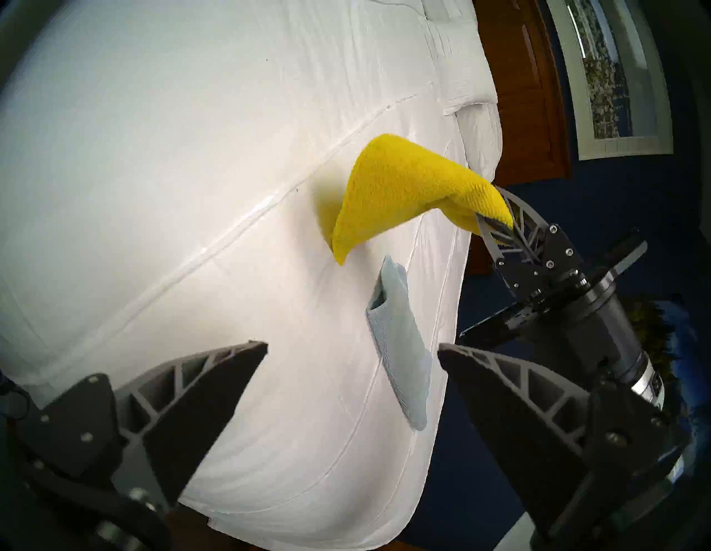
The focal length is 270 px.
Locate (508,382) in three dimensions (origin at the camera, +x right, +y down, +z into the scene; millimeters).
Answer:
(44, 31, 71)

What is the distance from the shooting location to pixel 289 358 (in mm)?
212

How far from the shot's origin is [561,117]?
1.449 metres

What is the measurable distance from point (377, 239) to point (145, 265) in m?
0.297

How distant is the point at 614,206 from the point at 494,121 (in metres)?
1.235

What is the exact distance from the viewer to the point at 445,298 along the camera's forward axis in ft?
2.420

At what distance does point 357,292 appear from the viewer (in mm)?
316

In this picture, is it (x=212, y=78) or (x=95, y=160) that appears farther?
(x=212, y=78)

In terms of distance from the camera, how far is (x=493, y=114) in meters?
1.123

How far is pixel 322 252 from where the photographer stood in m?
0.259

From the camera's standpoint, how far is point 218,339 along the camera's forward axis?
0.528 ft

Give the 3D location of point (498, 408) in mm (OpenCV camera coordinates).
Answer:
(42, 39, 73)

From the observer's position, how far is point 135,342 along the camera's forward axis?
4.80 inches

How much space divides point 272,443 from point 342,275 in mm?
169

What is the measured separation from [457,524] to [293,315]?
127.5cm

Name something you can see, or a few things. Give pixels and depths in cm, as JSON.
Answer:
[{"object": "light blue hand towel", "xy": [400, 353], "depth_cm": 39.9}]

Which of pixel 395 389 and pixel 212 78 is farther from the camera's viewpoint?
pixel 395 389
